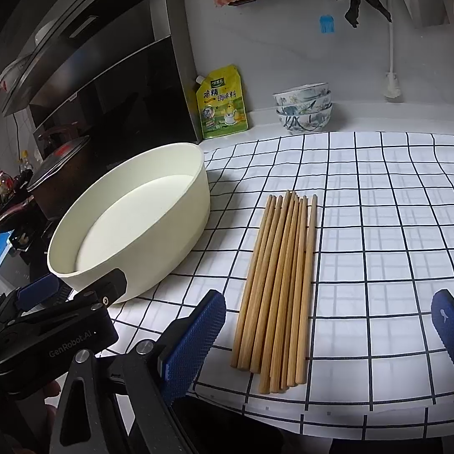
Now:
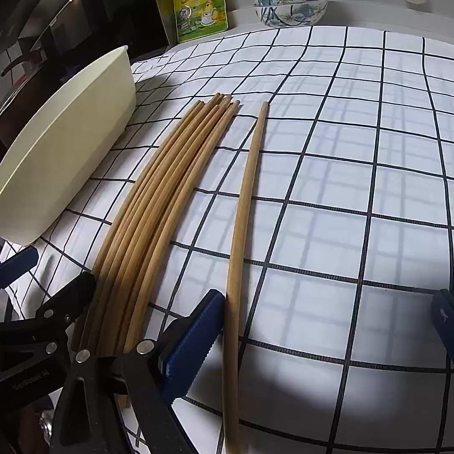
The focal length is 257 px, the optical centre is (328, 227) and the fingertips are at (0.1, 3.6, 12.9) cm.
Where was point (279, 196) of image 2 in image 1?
[359, 250]
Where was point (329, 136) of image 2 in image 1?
[372, 215]
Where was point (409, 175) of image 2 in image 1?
[420, 228]
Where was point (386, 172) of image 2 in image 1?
[408, 229]
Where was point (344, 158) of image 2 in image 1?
[385, 225]
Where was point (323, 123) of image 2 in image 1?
[365, 207]
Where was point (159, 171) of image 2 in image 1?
[274, 243]
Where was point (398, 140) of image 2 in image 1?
[409, 210]
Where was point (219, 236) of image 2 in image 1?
[332, 275]
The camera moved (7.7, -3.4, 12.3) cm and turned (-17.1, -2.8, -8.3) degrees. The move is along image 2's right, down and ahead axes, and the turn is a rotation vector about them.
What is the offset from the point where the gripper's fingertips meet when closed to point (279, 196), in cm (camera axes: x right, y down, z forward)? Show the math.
Same point in image 1: (359, 250)
Lens distortion: small
With the camera's turn undone = (359, 250) rotated by (17.1, 2.8, 8.3) degrees = (374, 178)
Shift in x = 374 - 279 = 95 px
Pixels from centre = 374 - 328 = 46 px
Depth = (focal length * move right - pixels from centre * move ahead) / shift = (257 * 7.7 - 46 * 12.3) / 95 = (1978.9 - 565.8) / 95 = 1413.1 / 95 = 14.9 cm
Right of the camera = (x - centre x) * depth / focal length = (279 - 328) * 14.9 / 257 = -2.8 cm
Down from the camera = (y - centre y) * depth / focal length = (196 - 227) * 14.9 / 257 = -1.8 cm
Offset = (right, down, depth) - fingertips = (-2.8, -1.8, 14.9) - (0.1, 3.6, 12.9) = (-2.9, -5.4, 2.0) cm
Between the fingers? no
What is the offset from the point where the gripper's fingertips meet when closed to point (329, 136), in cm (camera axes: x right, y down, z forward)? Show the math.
Same point in image 1: (372, 215)
Lens distortion: small
With the camera's turn undone = (372, 215) rotated by (17.1, 2.8, 8.3) degrees = (395, 142)
Shift in x = 395 - 329 = 66 px
Pixels from centre = 395 - 328 = 67 px
Depth = (focal length * move right - pixels from centre * move ahead) / shift = (257 * 7.7 - 67 * 12.3) / 66 = (1978.9 - 824.1) / 66 = 1154.8 / 66 = 17.5 cm
Right of the camera ~ 0.0 cm
Down from the camera ~ -6.5 cm
Offset = (right, down, depth) - fingertips = (0.0, -6.5, 17.5) - (0.1, 3.6, 12.9) = (-0.1, -10.1, 4.6) cm
Between the fingers? no
